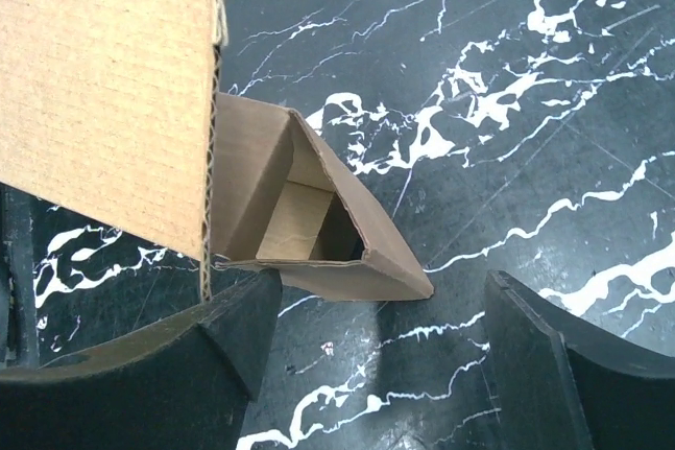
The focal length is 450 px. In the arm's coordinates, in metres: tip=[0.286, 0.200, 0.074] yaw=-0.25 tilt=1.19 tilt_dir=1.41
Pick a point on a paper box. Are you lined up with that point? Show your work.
Paper box: at (93, 127)
Spot straight below the gripper: (380, 281)
Offset right in the image ≈ -0.065 m
Offset up in the image ≈ 0.034 m
Image right, in the arm's axes = (cos(yaw), sin(yaw)) = (cos(-0.25), sin(-0.25)) = (0.969, -0.247)
Image up, in the arm's axes = (-sin(yaw), cos(yaw)) = (0.247, 0.969)
Move = offset right × image right + offset up × image up = -0.065 × (0.969, -0.247) + 0.034 × (0.247, 0.969) = (-0.055, 0.049) m
Target = tip + move = (0.286, 0.200) + (-0.055, 0.049) = (0.231, 0.249) m
Length of the move = √((-0.055)² + 0.049²) = 0.074 m
Lined up (within 0.02 m)? 0.074 ≥ 0.02, so no
